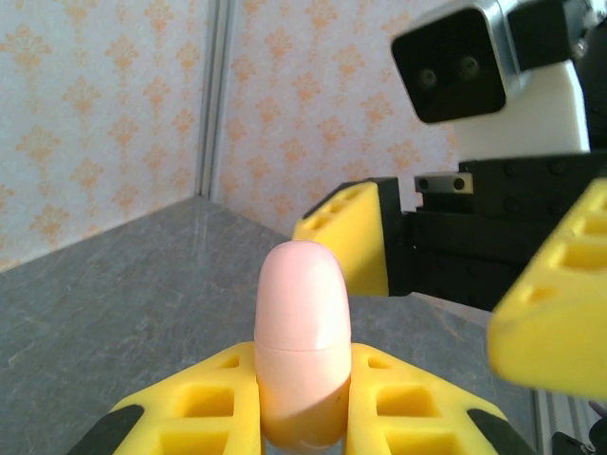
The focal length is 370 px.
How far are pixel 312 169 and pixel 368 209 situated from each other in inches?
22.91

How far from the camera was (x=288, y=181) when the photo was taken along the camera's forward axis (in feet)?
2.558

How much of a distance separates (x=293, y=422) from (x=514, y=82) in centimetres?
13.5

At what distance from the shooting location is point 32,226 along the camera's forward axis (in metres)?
0.559

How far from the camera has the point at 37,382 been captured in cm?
39.0

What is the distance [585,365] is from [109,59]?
2.187ft

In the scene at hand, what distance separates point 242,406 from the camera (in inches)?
2.48

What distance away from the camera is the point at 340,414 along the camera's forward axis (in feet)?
0.236

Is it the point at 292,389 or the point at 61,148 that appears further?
the point at 61,148

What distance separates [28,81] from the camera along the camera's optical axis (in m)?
0.483

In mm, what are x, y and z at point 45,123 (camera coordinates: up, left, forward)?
(148, 358, 521)

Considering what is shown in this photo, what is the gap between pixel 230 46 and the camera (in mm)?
729

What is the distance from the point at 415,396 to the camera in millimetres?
68

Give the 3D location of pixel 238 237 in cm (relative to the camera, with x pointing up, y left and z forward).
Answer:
(-1.8, 11.6, 71.9)

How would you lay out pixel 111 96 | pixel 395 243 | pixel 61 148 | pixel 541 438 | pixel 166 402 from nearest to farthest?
pixel 166 402 → pixel 395 243 → pixel 541 438 → pixel 61 148 → pixel 111 96

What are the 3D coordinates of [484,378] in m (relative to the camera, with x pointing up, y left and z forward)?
(-0.215, -0.264, 0.528)

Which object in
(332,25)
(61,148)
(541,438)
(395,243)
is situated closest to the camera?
(395,243)

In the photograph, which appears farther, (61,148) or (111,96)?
(111,96)

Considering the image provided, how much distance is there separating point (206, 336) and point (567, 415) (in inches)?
19.56

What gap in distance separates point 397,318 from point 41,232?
1.904 feet

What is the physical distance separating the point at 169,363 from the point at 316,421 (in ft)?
1.393

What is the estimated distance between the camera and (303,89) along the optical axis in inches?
27.37
